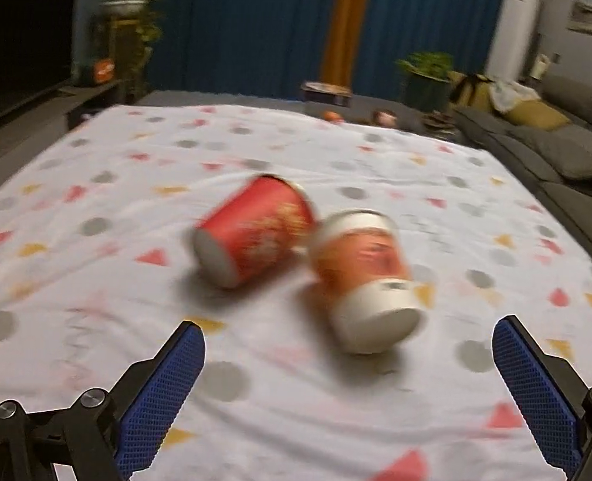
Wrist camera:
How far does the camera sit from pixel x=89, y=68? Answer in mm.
approx. 1609 millimeters

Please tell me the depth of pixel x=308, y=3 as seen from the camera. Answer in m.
approx. 2.640 meters

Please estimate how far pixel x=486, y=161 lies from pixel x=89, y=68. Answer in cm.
approx. 201.8 centimeters

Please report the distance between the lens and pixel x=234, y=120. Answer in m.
approx. 0.574 meters

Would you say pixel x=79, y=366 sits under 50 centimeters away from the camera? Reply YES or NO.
YES

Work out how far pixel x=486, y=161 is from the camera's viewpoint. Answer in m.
approx. 0.586 meters

